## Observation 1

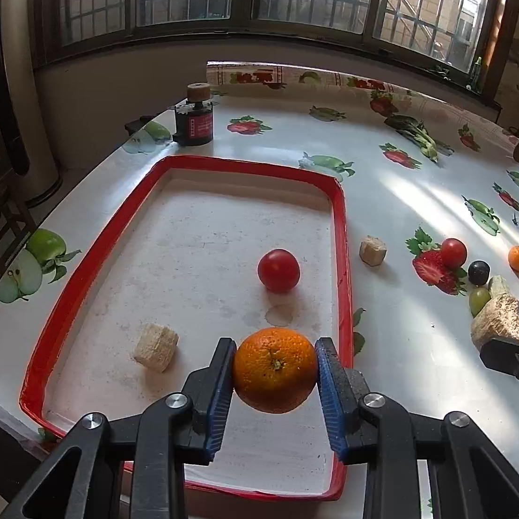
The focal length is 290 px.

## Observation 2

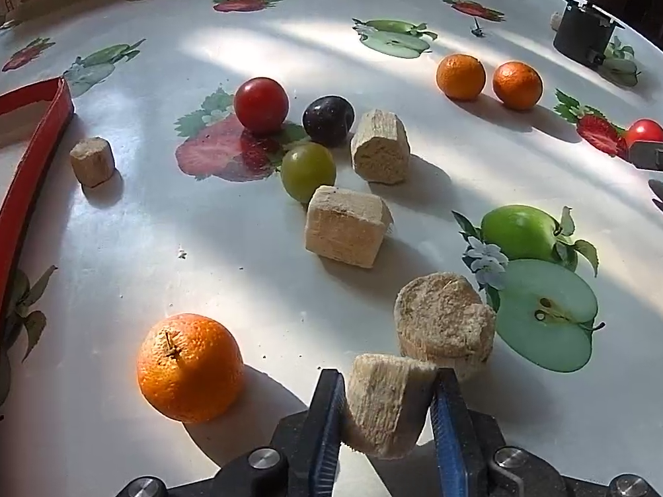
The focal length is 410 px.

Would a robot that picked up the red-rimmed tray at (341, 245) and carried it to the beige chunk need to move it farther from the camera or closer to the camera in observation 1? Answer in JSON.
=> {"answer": "closer"}
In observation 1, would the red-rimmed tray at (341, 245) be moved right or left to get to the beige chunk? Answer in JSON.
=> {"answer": "left"}
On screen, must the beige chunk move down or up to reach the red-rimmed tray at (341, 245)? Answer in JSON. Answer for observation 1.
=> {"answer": "up"}
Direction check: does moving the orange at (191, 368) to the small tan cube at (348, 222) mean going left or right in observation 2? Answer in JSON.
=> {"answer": "right"}
